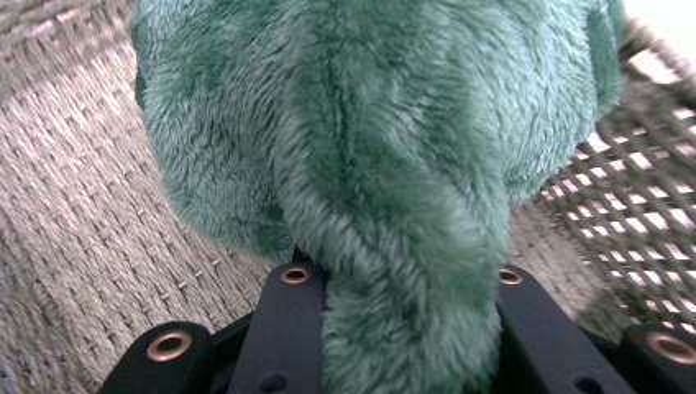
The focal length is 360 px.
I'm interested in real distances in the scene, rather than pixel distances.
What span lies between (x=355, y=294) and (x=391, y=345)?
0.039ft

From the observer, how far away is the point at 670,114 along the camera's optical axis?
0.386 ft

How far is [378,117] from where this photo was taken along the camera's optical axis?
72mm

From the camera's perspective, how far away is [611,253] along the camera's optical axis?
186 mm

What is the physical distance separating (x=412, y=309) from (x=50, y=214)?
0.225 meters

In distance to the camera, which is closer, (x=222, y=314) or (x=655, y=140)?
(x=655, y=140)

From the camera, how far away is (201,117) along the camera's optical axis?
8.7 cm

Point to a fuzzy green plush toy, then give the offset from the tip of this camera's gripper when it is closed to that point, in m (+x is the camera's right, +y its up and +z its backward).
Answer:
[386,148], offset (-0.002, 0.017, 0.042)

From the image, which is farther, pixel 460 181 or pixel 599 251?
pixel 599 251

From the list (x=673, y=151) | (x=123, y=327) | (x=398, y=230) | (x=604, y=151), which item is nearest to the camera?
(x=398, y=230)

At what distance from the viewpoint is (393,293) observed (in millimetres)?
67

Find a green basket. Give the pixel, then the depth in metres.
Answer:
(73,204), 0.201 metres

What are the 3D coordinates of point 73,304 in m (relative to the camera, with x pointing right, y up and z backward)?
(-0.147, -0.057, -0.188)

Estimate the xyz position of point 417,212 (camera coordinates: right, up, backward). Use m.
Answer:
(0.013, -0.003, -0.069)

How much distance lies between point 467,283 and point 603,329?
189mm

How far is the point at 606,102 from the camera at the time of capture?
9.2cm

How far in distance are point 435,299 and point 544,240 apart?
0.175 m

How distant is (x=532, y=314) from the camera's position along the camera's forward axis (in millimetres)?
65

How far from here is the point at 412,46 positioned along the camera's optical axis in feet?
0.238
